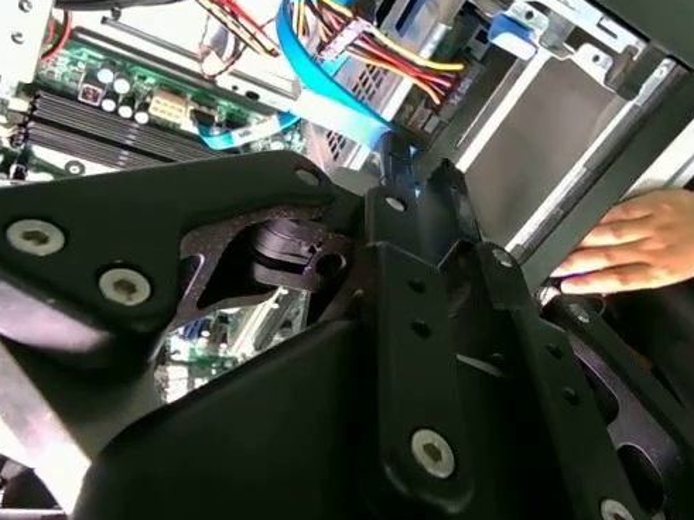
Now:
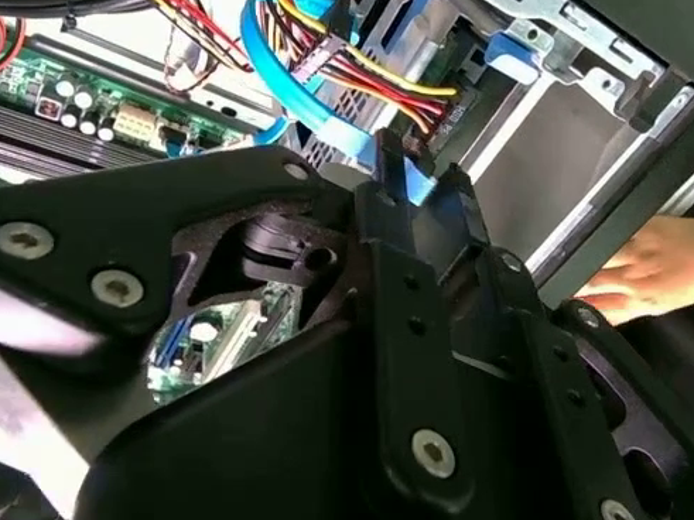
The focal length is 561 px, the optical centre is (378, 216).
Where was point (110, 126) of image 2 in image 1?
[146, 110]
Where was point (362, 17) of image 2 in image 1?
[378, 4]
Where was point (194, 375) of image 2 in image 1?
[220, 346]
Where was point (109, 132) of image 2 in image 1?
[144, 115]
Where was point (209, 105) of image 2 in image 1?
[234, 89]
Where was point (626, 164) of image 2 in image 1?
[616, 130]
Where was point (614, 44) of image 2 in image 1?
[600, 22]
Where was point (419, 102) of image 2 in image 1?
[431, 76]
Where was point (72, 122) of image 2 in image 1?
[111, 106]
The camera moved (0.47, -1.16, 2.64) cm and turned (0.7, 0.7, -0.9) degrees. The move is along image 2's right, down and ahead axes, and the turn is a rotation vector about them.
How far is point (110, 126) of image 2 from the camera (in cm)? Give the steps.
Same point in image 1: (146, 110)
Lens distortion: small
Without the rotation = (146, 110) rotated by (-0.7, -0.7, 0.9) degrees = (140, 113)
Disparity in x = 140 − 110 = 30 px
Pixels from centre = 140 − 378 = -238 px
Depth = (focal length × move right − pixels from centre × move ahead) ÷ disparity = (561 × 0.47 − (-238) × 2.64) ÷ 30 = (263.67 − (-628.32)) ÷ 30 = 891.99 ÷ 30 = 29.7 cm
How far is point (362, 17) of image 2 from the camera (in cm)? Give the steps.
Same point in image 1: (378, 4)
Lens distortion: small
Without the rotation = (378, 4) rotated by (-0.7, -0.7, 0.9) degrees = (374, 12)
Disparity in x = 374 − 362 = 12 px
Pixels from centre = 374 − 378 = -4 px
Depth = (focal length × move right − pixels from centre × move ahead) ÷ disparity = (561 × 0.47 − (-4) × 2.64) ÷ 12 = (263.67 − (-10.56)) ÷ 12 = 274.23 ÷ 12 = 22.9 cm
